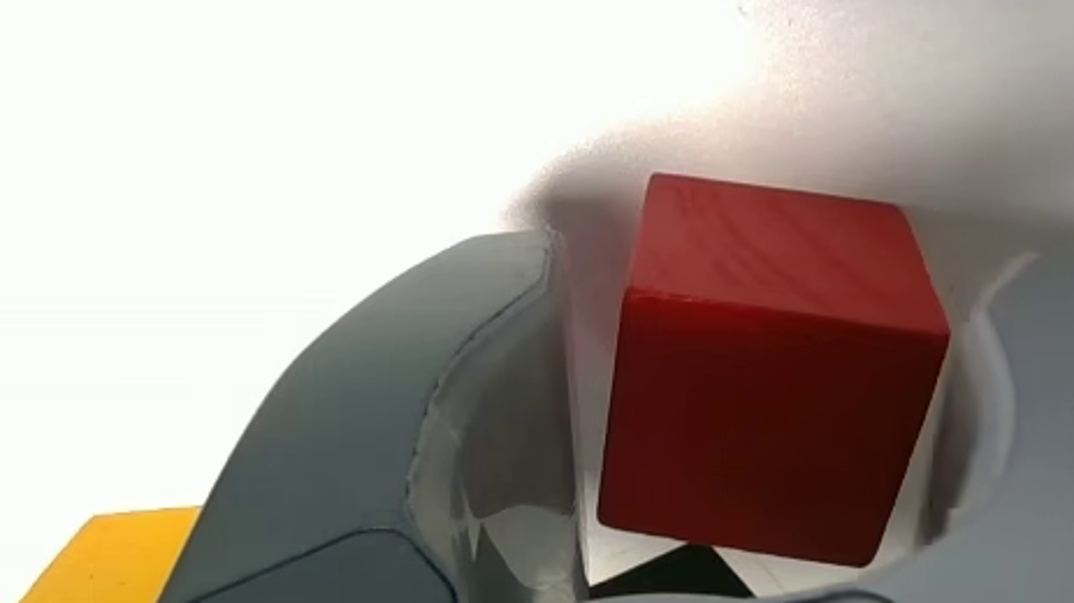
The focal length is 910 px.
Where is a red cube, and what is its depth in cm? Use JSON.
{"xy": [780, 328], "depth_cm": 11.0}
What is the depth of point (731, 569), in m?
0.187
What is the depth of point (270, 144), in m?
0.154
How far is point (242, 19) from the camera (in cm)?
14.4
